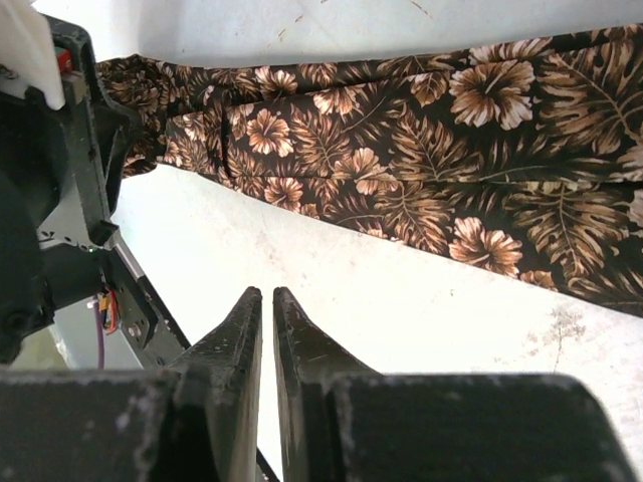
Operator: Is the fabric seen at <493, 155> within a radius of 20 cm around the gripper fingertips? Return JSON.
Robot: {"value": true}
